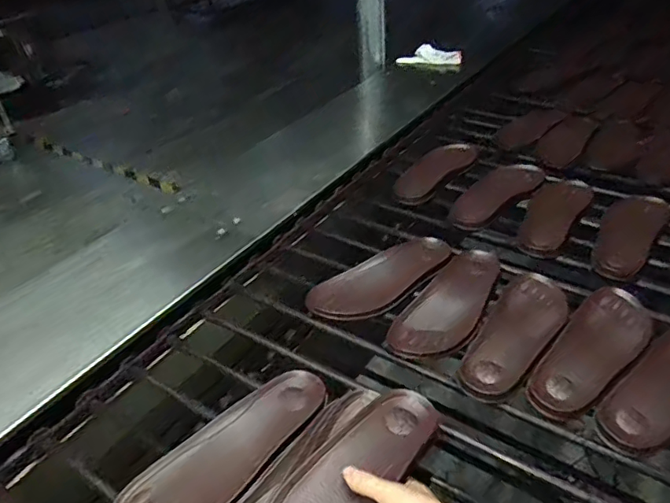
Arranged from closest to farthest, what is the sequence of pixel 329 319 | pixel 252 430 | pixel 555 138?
1. pixel 252 430
2. pixel 329 319
3. pixel 555 138

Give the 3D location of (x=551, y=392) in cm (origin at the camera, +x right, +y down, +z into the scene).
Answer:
(26.8, 17.4, 65.7)

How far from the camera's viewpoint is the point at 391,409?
590 millimetres

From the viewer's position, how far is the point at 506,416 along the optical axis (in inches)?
25.82

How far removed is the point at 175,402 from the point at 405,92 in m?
1.263

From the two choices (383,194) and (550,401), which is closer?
(550,401)

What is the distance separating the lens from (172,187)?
2541mm

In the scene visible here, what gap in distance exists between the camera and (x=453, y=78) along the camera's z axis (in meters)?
1.636

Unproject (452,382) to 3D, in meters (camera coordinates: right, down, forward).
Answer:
(0.151, 0.167, 0.685)

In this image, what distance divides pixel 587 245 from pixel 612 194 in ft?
0.652

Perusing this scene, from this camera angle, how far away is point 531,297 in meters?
0.798

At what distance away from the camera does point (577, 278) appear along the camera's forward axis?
34.67 inches

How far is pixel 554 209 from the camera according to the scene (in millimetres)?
987

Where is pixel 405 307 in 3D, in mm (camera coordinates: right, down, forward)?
(109, 86, 824)

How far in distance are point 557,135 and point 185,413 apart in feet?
3.917

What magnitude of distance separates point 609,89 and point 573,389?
888mm

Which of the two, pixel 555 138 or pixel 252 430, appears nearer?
pixel 252 430

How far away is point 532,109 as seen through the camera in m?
1.442

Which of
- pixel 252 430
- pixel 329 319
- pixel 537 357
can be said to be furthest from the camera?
pixel 329 319

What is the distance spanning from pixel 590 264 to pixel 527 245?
0.104 meters

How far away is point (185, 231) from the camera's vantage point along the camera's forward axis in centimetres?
99.3

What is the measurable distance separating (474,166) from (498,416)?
596mm

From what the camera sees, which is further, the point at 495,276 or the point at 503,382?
the point at 495,276
